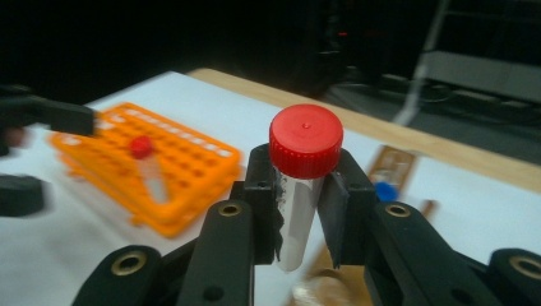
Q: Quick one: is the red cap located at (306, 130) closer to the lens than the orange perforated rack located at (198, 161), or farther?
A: closer
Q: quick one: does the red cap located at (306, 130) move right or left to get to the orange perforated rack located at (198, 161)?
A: left
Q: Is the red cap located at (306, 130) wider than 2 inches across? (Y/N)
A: N
